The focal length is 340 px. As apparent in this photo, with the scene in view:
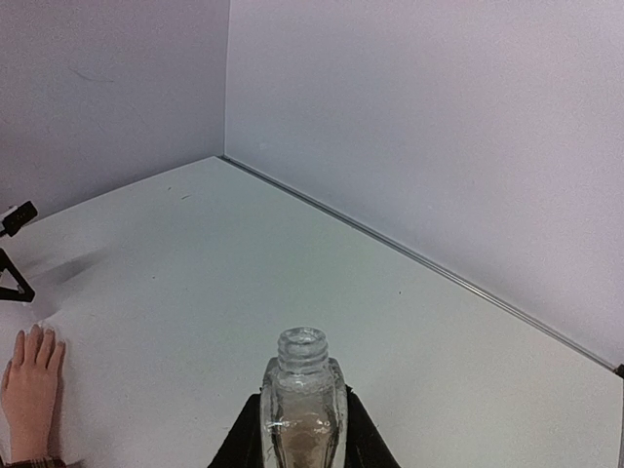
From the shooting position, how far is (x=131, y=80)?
2.119ft

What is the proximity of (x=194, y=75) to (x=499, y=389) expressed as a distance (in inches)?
36.36

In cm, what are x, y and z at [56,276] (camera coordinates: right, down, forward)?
(-42.3, 7.1, 46.2)

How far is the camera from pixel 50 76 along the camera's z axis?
0.496m

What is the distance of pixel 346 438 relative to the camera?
7.5 centimetres

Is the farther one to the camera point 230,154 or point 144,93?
point 230,154

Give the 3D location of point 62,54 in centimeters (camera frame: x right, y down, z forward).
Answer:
(-49.5, -36.9, 49.4)

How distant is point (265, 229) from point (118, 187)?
1.371ft

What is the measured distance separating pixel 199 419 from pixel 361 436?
329 millimetres

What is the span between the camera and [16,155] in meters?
0.508

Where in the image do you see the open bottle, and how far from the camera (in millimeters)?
(303, 385), 75 millimeters

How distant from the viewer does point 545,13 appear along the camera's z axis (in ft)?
1.097

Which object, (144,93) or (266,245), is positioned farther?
(144,93)

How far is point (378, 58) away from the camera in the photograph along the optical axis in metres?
0.555

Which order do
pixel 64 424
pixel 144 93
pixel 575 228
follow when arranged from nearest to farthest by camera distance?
pixel 64 424
pixel 575 228
pixel 144 93

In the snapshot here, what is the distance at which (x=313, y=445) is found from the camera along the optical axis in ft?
0.222

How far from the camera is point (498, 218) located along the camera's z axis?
1.698 ft

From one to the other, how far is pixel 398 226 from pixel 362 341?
299mm
